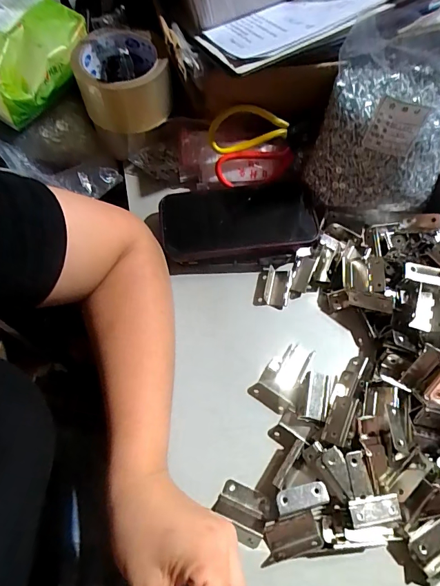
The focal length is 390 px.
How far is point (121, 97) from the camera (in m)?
0.382
